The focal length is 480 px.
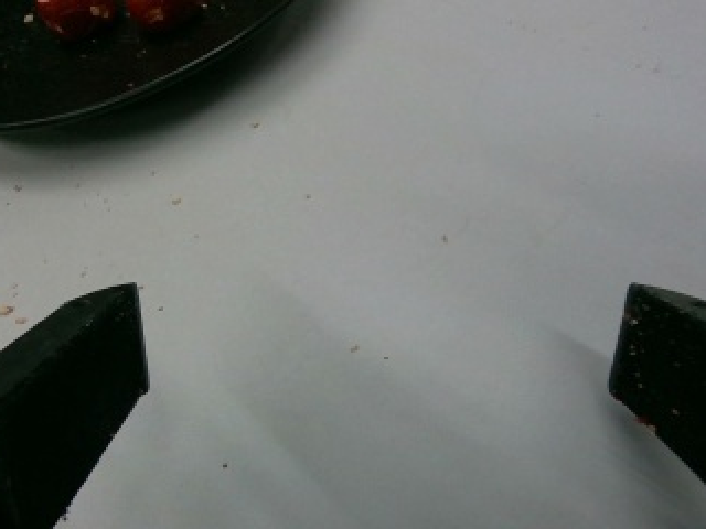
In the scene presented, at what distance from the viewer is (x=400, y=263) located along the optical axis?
0.423ft

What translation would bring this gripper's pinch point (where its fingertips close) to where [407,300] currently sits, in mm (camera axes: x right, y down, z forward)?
(10, 3, 10)

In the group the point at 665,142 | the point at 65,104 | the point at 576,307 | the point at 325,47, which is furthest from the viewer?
the point at 325,47

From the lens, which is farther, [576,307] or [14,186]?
[14,186]

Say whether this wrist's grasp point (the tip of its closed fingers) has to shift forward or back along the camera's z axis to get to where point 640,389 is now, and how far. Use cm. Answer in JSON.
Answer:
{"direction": "back", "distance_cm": 3.3}

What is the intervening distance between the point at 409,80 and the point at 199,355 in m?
0.115

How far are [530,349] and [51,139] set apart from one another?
19.0 centimetres

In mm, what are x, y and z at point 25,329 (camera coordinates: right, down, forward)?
(-96, 19, 136)

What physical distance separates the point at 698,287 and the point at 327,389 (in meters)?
0.088

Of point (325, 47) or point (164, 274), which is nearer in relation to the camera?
point (164, 274)

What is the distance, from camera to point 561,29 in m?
0.169

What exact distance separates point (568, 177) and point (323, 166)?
72 millimetres

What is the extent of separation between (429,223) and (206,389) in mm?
73

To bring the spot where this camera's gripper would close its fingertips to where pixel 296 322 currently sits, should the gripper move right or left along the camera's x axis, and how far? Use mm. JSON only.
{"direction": "left", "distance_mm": 19}

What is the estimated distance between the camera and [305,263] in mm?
134

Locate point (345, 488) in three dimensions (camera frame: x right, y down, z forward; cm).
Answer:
(-0.2, 4.7, 10.1)

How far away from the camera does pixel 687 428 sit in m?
0.072

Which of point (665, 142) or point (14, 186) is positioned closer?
point (665, 142)

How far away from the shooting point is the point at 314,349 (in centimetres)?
12.0

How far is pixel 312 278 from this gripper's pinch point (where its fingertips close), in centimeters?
2.4

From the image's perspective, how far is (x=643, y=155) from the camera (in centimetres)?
13.5

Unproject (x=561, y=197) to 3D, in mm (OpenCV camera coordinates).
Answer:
(56, -18, 132)

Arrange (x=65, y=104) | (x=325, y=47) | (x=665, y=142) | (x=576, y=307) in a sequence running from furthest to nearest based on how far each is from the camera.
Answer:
(x=325, y=47), (x=65, y=104), (x=665, y=142), (x=576, y=307)

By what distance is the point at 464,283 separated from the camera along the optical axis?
0.123 m

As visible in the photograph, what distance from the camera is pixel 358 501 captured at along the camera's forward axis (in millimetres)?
99

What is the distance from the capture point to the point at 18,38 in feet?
0.700

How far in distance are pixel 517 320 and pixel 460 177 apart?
47mm
